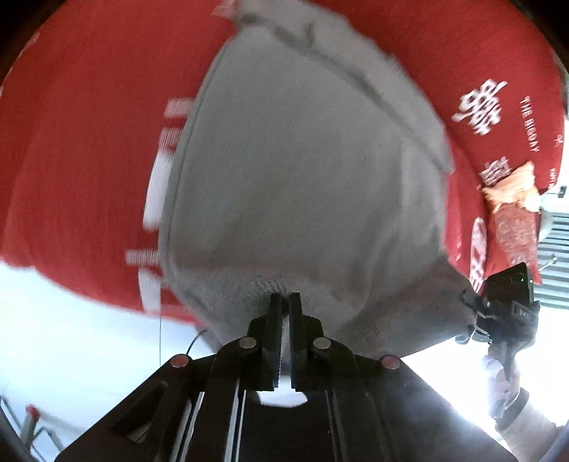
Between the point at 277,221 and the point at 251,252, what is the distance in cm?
3.2

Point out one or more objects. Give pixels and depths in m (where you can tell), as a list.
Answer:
- red cloth (78, 149)
- grey garment (302, 171): 0.179 m

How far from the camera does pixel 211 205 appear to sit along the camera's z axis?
15.1 centimetres

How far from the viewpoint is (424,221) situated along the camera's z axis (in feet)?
0.887

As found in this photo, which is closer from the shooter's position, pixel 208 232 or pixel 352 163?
pixel 208 232

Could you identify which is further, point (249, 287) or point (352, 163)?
point (352, 163)

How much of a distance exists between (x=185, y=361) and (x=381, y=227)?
219 millimetres

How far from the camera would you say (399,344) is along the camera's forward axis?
171 millimetres

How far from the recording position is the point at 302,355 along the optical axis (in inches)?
2.68

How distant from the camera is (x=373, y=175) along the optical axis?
0.713 feet

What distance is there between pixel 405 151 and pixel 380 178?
84 mm

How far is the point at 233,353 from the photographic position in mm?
68

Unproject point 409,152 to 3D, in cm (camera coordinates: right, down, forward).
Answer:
(17.5, -12.4, 25.7)

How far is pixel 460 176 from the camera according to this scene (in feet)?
1.439

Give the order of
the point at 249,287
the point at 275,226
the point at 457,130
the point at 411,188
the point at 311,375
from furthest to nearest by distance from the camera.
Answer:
the point at 457,130 > the point at 411,188 > the point at 275,226 > the point at 249,287 > the point at 311,375

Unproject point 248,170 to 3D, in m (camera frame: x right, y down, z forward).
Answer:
(-0.028, -0.053, 0.160)

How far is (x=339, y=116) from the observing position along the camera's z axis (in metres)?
0.197

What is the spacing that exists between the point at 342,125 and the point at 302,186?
0.282ft
